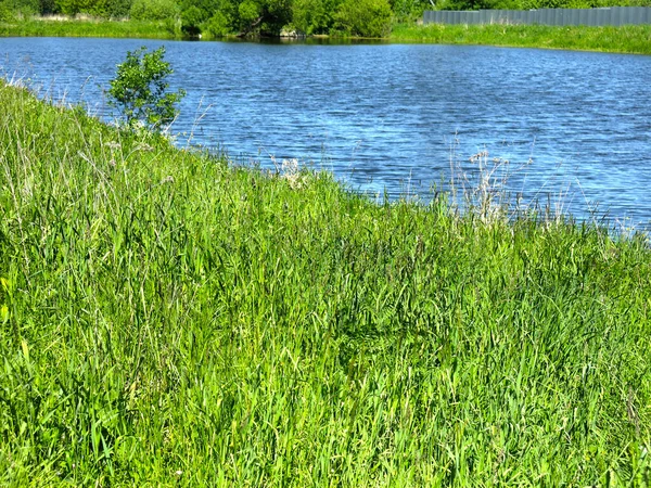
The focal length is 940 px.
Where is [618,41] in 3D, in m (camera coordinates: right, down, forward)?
(14.58, -10.05, 46.91)

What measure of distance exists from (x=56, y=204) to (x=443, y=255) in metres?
2.32

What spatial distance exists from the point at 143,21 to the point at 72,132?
239 feet

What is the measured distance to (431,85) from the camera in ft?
93.0

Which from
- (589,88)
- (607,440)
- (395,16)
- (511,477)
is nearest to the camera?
(511,477)

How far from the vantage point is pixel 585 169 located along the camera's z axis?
1347cm

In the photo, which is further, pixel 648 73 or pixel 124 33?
pixel 124 33

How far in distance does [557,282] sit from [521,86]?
76.4ft

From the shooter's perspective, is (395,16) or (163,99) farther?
(395,16)

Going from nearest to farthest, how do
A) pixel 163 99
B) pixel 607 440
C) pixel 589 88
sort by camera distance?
pixel 607 440, pixel 163 99, pixel 589 88

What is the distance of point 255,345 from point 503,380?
1.12 m

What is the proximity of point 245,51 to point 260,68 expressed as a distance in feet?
49.4

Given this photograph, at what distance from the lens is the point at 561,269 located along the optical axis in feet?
19.0

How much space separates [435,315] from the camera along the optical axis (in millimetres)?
4613

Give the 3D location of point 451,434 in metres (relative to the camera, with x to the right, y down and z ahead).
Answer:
(0.48, 0.72, 3.58)

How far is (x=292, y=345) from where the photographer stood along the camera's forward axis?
428cm

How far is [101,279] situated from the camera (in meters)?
4.73

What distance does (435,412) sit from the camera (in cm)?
364

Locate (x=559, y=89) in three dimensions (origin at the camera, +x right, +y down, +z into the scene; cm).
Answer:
(653, -432, 2638)

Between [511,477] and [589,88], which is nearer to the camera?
[511,477]

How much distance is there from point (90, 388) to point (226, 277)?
60.5 inches

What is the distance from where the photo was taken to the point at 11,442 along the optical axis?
3.41 m

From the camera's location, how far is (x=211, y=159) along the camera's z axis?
9781mm
